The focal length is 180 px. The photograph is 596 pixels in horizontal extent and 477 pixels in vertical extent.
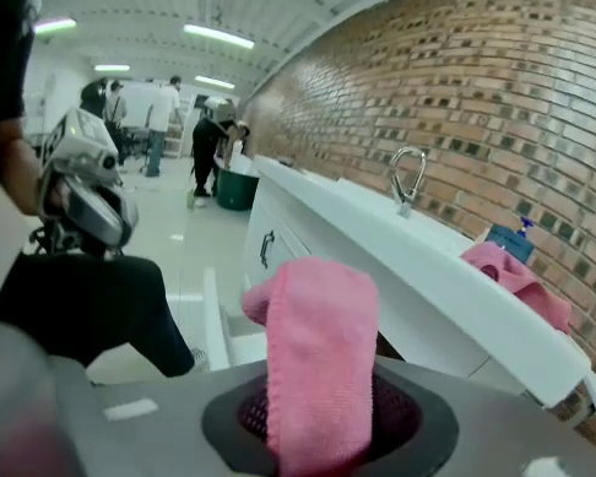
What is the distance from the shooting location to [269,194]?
0.726 meters

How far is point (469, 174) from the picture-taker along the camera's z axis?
0.458 metres

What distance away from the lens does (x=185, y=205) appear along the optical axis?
2.345 meters

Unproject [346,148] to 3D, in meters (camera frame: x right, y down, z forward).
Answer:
(0.280, -0.558, 1.073)

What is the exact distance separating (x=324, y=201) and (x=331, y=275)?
0.730ft

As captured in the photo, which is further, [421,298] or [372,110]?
[372,110]

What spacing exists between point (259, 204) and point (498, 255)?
2.700 feet

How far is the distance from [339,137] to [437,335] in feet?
4.179

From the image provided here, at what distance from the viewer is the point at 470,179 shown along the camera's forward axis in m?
0.454

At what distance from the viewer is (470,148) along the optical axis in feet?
1.486

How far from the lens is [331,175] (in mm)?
1173

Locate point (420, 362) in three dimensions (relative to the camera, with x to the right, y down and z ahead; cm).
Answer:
(14.2, 14.7, 16.0)

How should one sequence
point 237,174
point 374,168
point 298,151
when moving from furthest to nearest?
point 237,174 > point 298,151 > point 374,168

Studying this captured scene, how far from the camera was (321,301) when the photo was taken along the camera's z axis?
90 mm

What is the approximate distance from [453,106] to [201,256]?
188.5 cm

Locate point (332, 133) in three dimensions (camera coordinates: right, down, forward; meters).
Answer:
(0.222, -0.751, 1.224)

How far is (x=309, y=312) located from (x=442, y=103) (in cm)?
95.0

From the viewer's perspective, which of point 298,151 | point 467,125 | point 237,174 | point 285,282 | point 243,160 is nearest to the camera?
point 285,282

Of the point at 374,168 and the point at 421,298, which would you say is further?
the point at 374,168

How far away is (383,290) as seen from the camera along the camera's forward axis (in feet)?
0.742

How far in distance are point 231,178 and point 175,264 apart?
4.611ft

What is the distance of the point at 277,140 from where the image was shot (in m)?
2.292

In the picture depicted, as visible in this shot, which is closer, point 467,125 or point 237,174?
point 467,125
